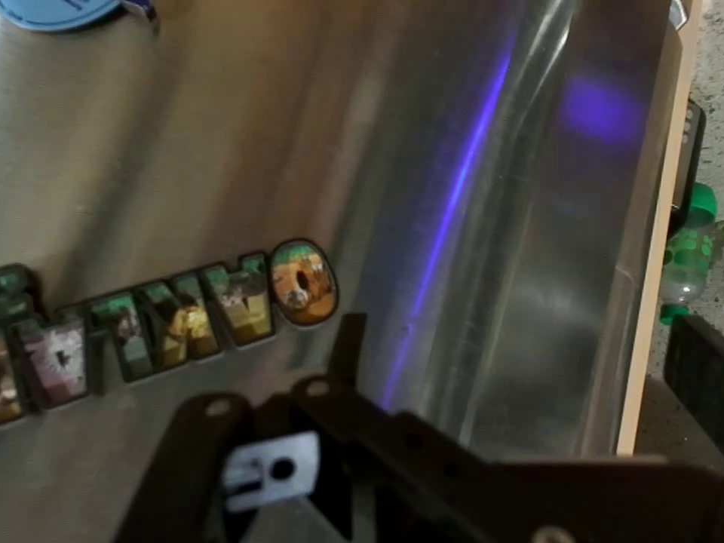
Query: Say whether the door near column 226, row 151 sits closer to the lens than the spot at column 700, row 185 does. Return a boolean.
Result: true
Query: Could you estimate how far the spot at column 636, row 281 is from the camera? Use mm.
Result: That's 252 millimeters.
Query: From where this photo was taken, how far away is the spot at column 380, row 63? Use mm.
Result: Roughly 244 millimeters.
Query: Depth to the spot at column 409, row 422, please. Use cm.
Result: Maybe 9.7 centimeters.
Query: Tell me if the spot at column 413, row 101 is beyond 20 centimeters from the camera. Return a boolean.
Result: true
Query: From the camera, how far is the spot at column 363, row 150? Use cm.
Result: Its depth is about 23.3 centimeters.
